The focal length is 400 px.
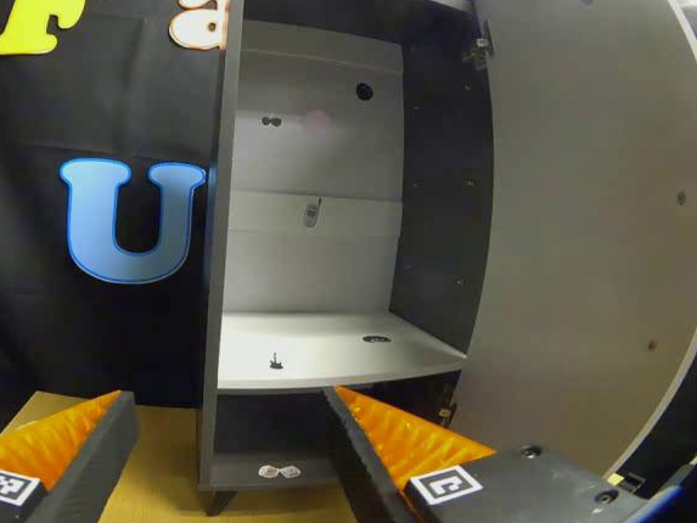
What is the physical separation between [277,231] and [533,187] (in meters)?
0.422

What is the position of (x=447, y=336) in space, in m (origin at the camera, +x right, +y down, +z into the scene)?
(0.159, 0.132, 0.589)

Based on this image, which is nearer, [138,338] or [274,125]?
[274,125]

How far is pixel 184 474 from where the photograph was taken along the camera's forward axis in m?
0.579

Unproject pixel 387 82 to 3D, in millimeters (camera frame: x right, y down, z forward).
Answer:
(100, -394, 703)

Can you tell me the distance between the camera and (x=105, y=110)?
0.649m

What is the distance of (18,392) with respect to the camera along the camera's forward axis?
647 mm

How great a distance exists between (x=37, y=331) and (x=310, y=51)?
0.900 m

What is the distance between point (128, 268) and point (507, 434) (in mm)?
765

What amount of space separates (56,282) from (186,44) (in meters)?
0.701

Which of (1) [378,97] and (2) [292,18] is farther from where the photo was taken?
(1) [378,97]

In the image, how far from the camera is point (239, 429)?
0.595 meters

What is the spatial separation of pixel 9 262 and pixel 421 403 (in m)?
0.880

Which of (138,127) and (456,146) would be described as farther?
(138,127)

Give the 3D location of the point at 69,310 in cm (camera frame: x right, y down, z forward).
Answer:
(-58.2, 14.4, 67.6)

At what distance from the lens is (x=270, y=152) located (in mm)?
632

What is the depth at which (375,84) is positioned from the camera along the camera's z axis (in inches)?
27.32

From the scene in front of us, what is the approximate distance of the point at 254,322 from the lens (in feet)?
2.053

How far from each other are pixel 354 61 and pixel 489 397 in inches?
27.01

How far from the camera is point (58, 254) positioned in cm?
64.8

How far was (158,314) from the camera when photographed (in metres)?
0.753
